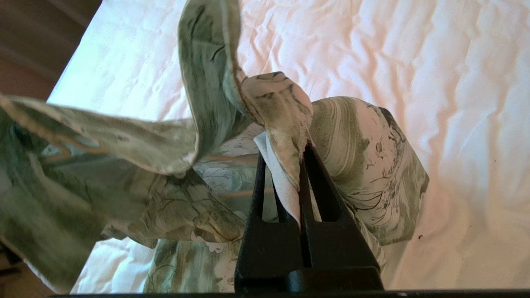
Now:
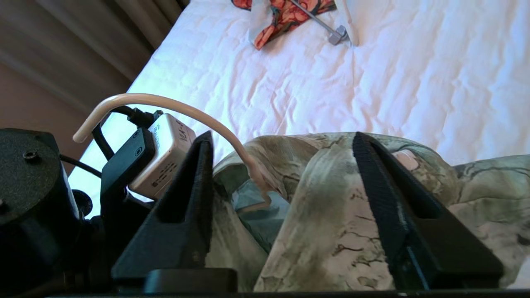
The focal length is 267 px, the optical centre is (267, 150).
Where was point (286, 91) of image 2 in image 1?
[269, 27]
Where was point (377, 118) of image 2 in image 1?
[382, 52]
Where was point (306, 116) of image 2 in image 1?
[294, 56]
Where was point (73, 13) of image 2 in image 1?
out of view
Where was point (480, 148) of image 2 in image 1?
[514, 80]
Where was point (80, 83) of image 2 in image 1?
[31, 41]
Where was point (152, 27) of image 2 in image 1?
out of view
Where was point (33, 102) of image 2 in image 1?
out of view
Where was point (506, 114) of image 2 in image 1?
out of view
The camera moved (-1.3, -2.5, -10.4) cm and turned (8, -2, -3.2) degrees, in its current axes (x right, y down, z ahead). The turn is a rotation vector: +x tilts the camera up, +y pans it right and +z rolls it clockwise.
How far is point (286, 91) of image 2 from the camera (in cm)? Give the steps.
In image 1: (269, 27)
Lens distortion: small
Corrected for the turn = (269, 27) rotated by (-8, 2, 3.2) degrees = (284, 70)
Disparity in y = 70 − 91 = -21 px
Pixels from centre = 70 − 150 = -80 px
Depth = (focal length × move down − pixels from centre × move ahead) / disparity = (267 × (-2.5) − (-80) × (-10.4)) / (-21) = (-667.5 − 832) / (-21) = -1499.5 / (-21) = 71.4 cm
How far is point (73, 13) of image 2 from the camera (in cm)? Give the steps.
In image 1: out of view, so can't triangulate
Depth ≈ 127.3 cm
